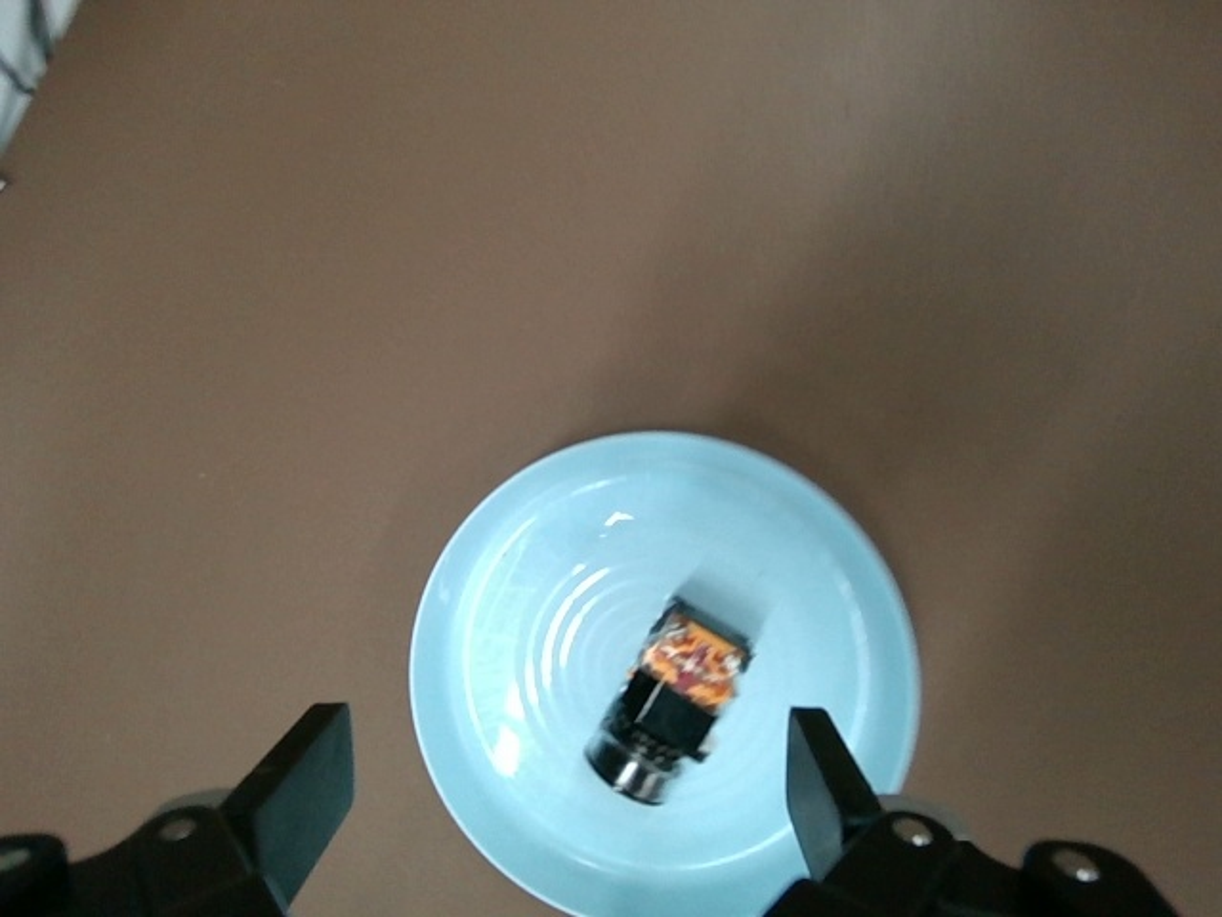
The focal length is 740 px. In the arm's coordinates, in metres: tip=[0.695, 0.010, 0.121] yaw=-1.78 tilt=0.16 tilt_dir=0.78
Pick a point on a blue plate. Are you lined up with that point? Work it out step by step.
Blue plate: pixel (548, 587)
Going straight down, the gripper lands at: (633, 627)
Gap right in the image ~ -0.032 m
Gap up in the image ~ 0.016 m
Image right, in the arm's axes = (cos(yaw), sin(yaw)) = (cos(-1.78), sin(-1.78)) = (-0.208, -0.978)
Image up, in the arm's axes = (-sin(yaw), cos(yaw)) = (0.978, -0.208)
Move = gap right * image right + gap up * image up = -0.032 * (-0.208, -0.978) + 0.016 * (0.978, -0.208) = (0.022, 0.028) m
Target = tip + move = (0.695, 0.010) + (0.022, 0.028) = (0.717, 0.038) m
Length of the move = sqrt(0.022**2 + 0.028**2) = 0.036 m
Lined up (within 0.02 m)? 0.036 >= 0.02, so no
